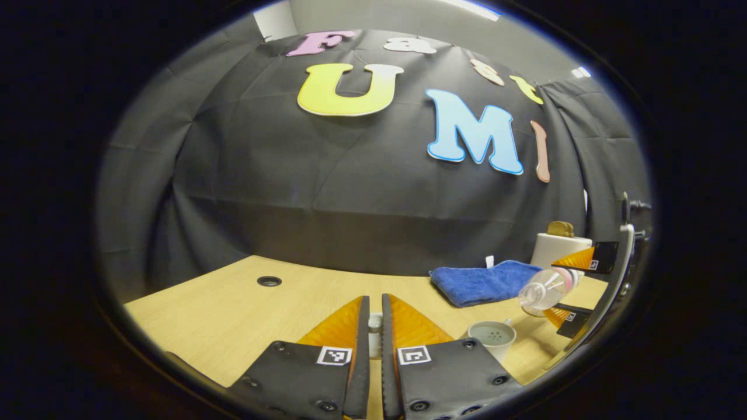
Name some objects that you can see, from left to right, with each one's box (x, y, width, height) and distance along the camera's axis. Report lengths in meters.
1. yellow letter U: [298, 64, 106, 52]; 0.456 m
2. blue letter M: [425, 89, 98, 86]; 0.493 m
3. blue towel: [430, 260, 112, 47]; 0.347 m

